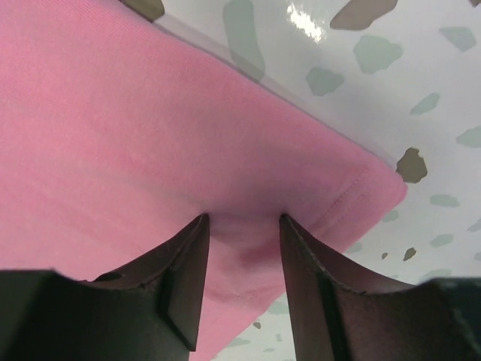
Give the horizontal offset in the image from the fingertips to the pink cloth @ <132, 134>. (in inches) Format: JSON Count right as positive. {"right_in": -1.9}
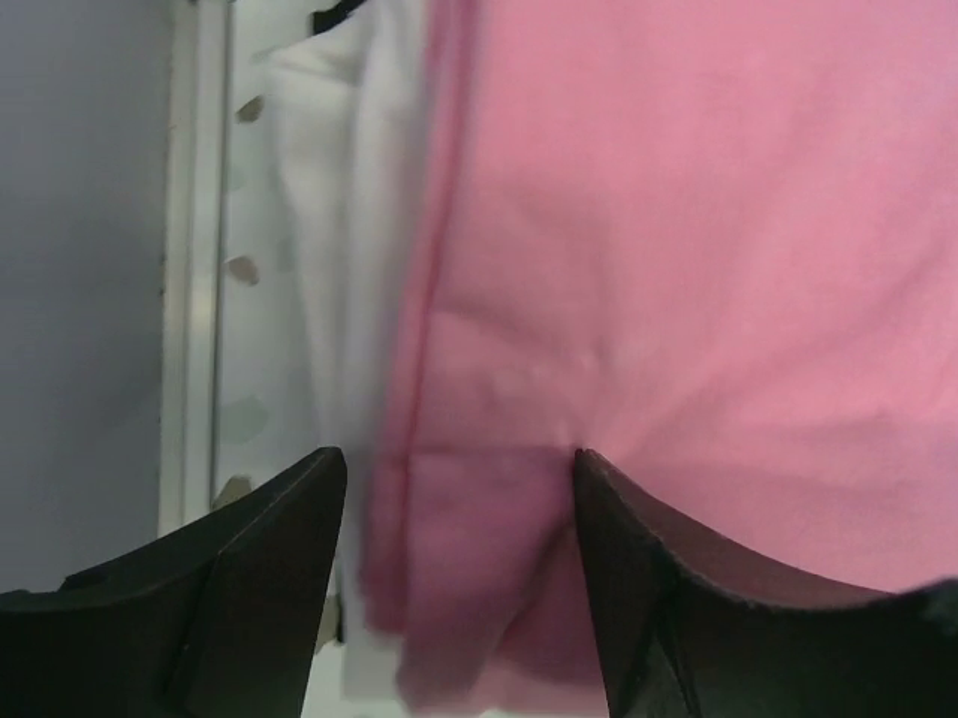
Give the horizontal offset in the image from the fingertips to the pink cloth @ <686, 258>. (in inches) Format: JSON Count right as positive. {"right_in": 2.3}
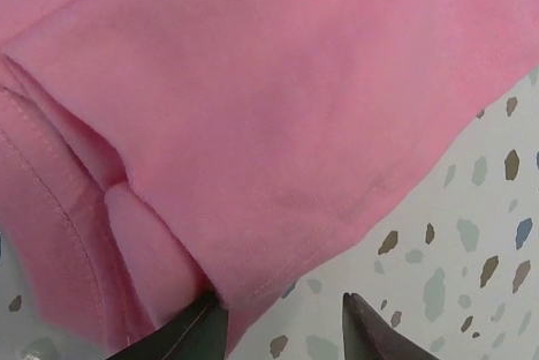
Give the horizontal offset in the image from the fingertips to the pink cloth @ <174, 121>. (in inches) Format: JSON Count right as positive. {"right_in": -1.2}
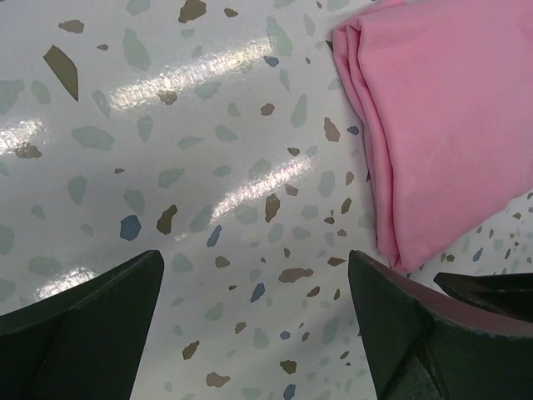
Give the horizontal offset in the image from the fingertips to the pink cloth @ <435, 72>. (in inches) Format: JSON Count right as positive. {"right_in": 5.5}
